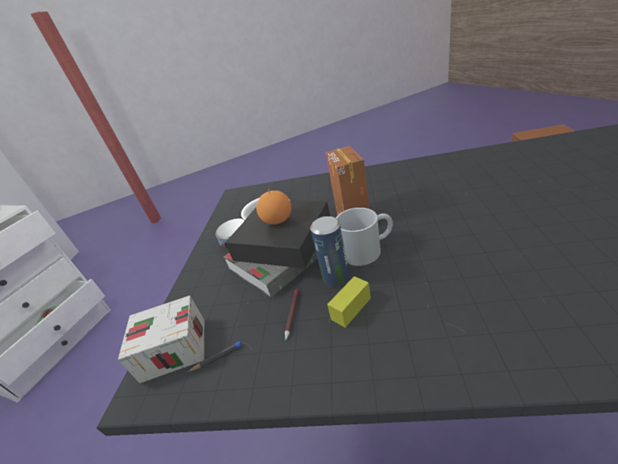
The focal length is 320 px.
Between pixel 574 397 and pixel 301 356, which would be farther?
pixel 301 356

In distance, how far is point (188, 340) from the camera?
1.687ft

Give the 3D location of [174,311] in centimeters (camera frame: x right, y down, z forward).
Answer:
(-23.3, 13.8, 55.8)

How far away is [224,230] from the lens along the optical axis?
2.673 ft

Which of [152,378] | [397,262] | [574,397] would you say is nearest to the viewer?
[574,397]

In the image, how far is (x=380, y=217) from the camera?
25.83 inches

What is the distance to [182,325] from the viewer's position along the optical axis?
52.8 centimetres

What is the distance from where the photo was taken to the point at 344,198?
0.704 meters

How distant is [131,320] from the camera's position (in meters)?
0.562

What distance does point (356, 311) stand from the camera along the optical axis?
1.824 ft

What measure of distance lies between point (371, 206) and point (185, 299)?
0.494m

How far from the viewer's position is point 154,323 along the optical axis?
0.544 meters

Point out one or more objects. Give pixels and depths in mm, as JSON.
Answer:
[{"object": "pencil", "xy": [216, 356], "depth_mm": 538}, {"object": "box", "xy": [163, 340], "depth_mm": 510}, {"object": "pen", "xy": [291, 314], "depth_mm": 579}, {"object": "block", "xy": [349, 301], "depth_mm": 534}]

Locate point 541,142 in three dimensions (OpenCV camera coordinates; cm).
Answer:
(66.4, -25.4, 92.4)

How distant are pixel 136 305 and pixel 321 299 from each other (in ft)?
5.618

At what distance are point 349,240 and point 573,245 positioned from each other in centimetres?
40.5

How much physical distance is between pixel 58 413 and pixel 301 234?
5.134 feet
